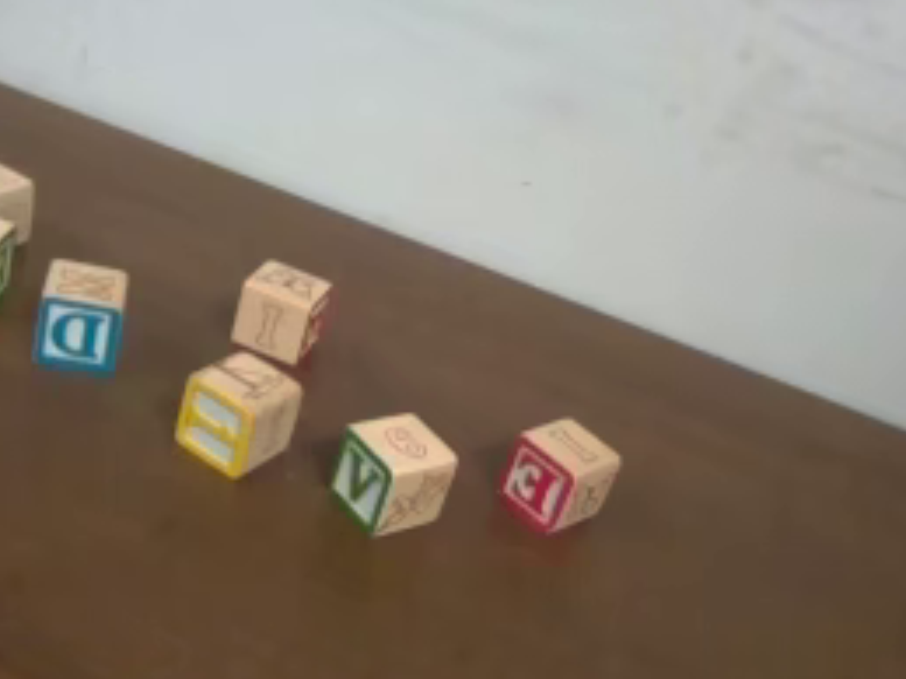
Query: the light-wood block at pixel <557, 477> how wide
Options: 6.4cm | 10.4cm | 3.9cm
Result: 3.9cm
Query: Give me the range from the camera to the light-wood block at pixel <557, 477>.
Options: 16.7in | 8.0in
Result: 16.7in
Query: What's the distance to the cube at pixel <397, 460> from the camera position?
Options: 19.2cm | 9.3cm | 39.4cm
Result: 39.4cm
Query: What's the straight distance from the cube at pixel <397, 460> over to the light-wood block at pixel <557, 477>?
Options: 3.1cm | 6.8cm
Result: 6.8cm
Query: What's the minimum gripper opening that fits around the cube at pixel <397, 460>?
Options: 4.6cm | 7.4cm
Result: 4.6cm
